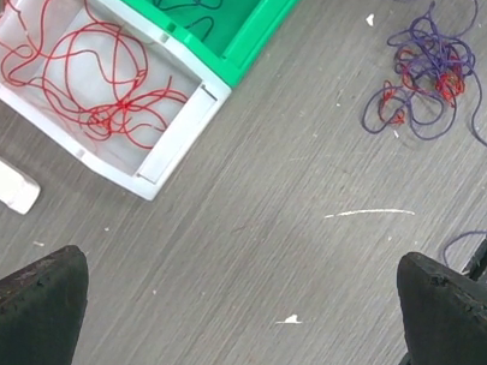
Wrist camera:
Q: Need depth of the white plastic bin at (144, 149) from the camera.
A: The depth is 47.9 cm.
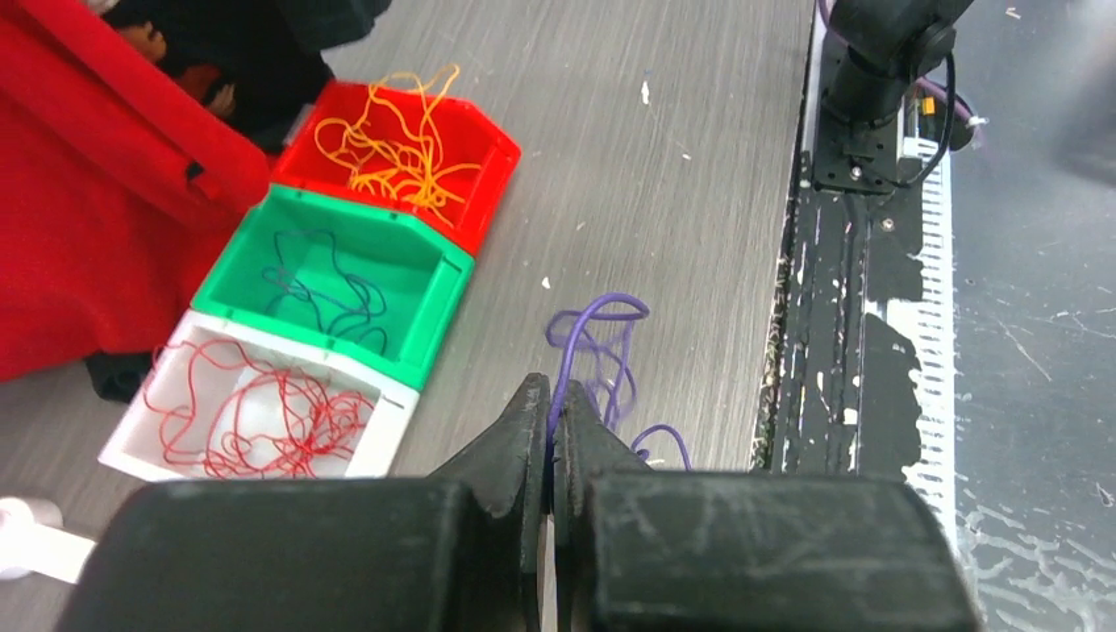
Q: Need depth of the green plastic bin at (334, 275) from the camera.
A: The depth is 51.8 cm.
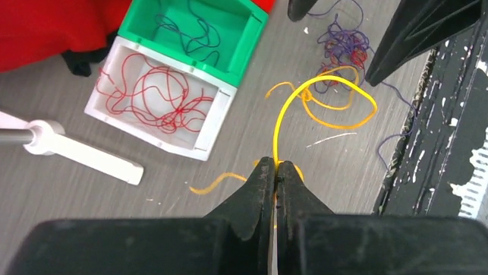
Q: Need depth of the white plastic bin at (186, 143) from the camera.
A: The depth is 50.8 cm.
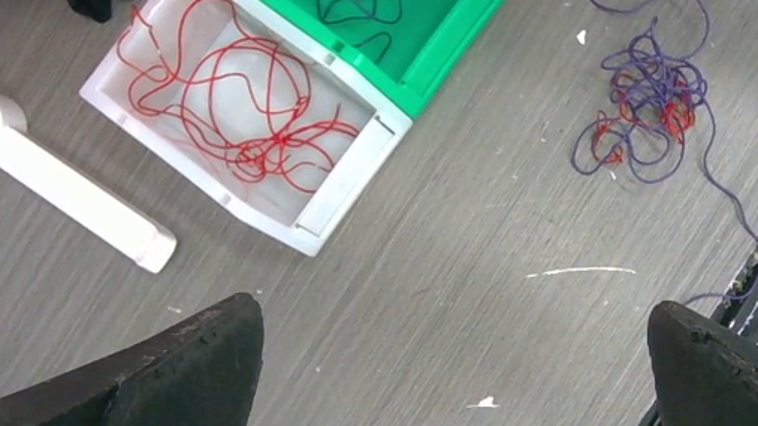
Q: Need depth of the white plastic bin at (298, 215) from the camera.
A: The depth is 44.5 cm.
